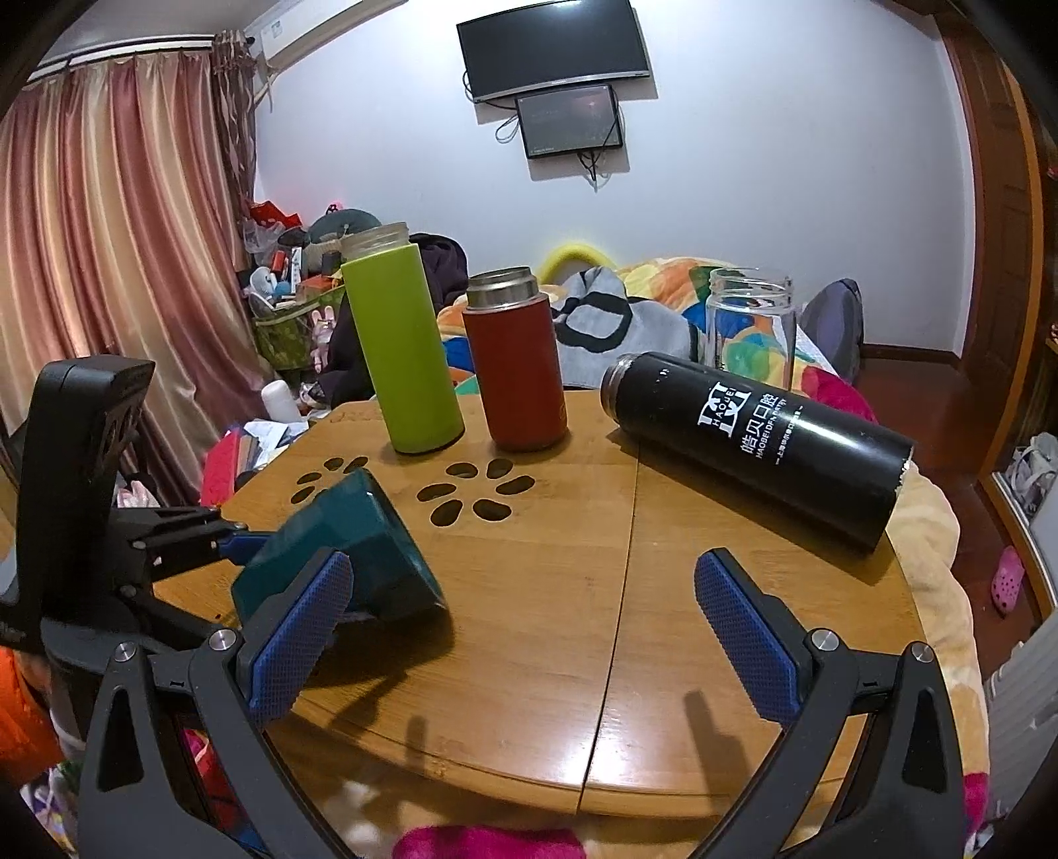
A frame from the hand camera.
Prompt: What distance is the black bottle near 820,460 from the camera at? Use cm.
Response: ~15.9 centimetres

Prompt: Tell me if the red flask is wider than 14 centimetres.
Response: no

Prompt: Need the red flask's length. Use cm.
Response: ~12.8 centimetres

